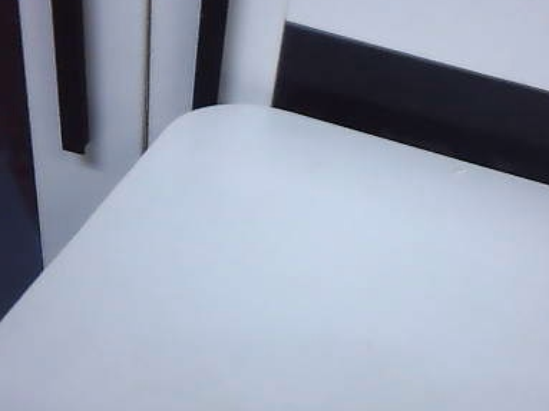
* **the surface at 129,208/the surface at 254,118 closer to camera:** the surface at 129,208
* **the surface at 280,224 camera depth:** 26.8 cm
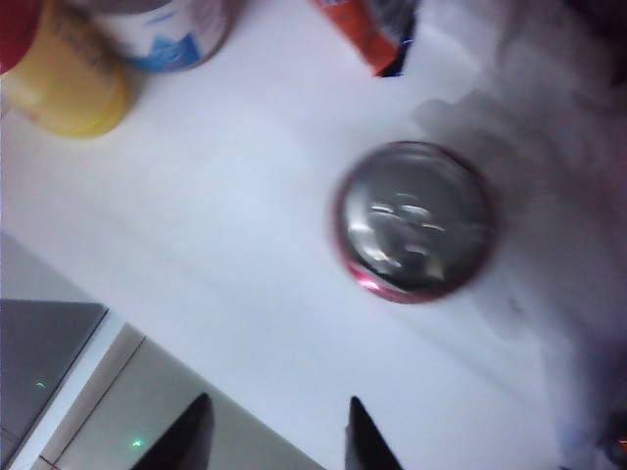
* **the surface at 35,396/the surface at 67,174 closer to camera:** the surface at 67,174
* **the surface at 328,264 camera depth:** 27.4 cm
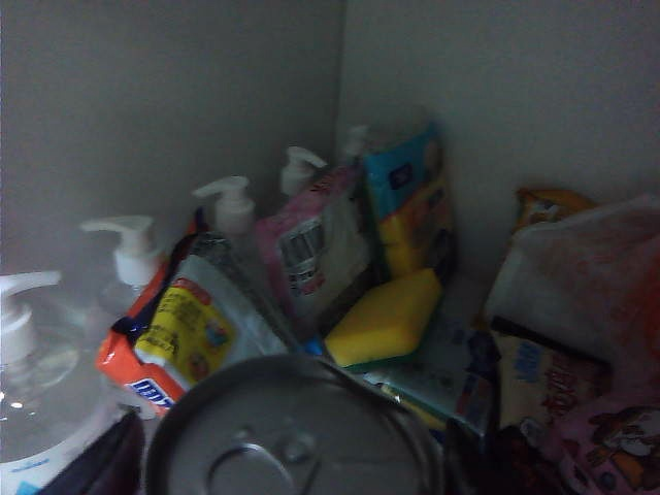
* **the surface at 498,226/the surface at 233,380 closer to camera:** the surface at 233,380
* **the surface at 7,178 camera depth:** 26.0 cm
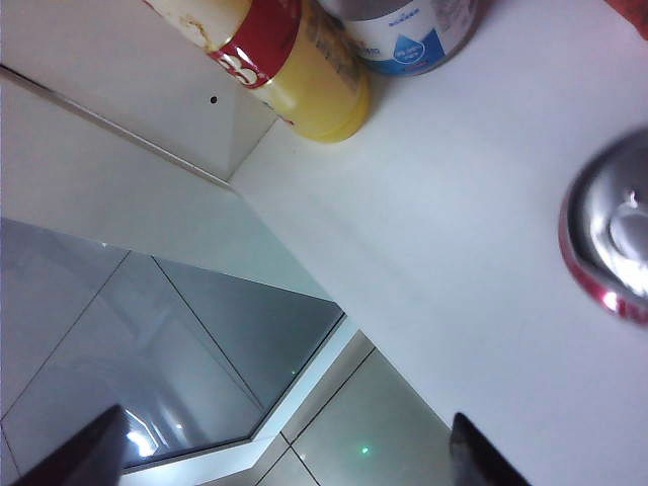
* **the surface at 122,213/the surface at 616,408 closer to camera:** the surface at 616,408
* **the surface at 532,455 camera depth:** 22.9 cm
